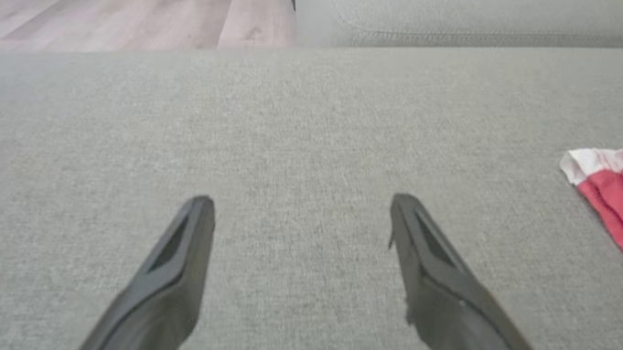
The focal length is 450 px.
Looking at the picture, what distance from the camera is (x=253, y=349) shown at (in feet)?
0.51

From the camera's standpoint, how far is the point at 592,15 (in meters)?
0.61

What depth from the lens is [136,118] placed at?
0.907ft

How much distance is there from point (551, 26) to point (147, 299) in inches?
26.03

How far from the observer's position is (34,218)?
0.20 m

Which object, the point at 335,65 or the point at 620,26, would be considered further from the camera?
the point at 620,26

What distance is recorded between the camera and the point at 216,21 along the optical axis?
1.64m

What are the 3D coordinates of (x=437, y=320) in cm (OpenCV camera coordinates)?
(2.3, 2.6, 8.2)

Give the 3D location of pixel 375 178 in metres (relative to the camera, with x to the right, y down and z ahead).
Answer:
(0.032, 0.002, 0.226)

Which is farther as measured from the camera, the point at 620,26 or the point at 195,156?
the point at 620,26

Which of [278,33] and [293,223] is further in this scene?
[278,33]

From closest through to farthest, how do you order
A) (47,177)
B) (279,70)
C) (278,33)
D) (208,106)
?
(47,177)
(208,106)
(279,70)
(278,33)

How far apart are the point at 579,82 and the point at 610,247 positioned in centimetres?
18.0

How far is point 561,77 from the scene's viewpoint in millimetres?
337

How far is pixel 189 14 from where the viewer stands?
66.58 inches

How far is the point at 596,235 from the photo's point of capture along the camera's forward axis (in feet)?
0.65

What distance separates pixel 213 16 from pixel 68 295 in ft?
5.46

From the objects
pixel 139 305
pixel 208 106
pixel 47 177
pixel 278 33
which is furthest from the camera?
pixel 278 33

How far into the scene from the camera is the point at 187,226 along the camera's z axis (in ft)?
0.30

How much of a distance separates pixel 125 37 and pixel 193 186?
1468 millimetres

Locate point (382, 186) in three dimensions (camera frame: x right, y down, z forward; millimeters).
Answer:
(35, 6, 221)

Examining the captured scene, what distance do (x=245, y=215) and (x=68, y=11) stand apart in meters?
1.88

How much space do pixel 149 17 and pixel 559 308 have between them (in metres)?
1.77
